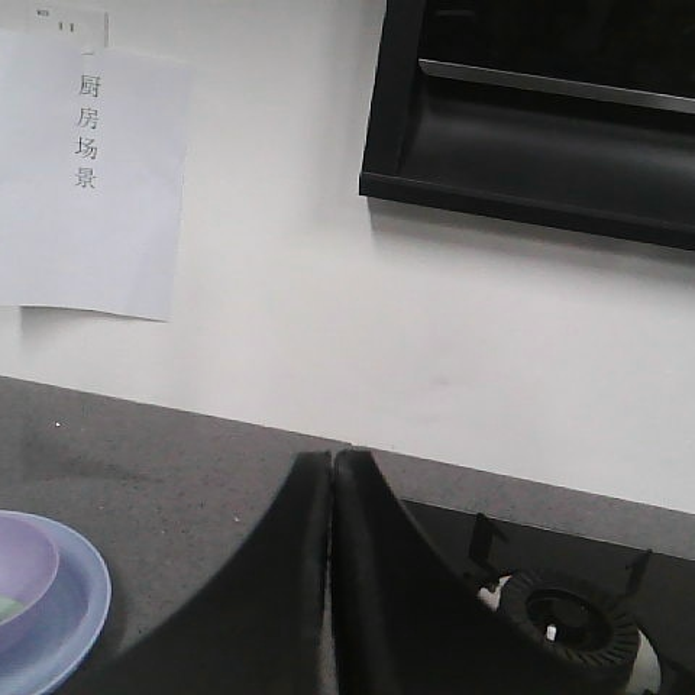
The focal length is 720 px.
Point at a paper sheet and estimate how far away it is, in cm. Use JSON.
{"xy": [83, 129], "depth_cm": 76.2}
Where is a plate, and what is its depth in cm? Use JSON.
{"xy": [57, 643], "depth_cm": 49.0}
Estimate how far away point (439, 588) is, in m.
0.08
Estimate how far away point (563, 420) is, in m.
0.82
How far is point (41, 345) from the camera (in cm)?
87.3
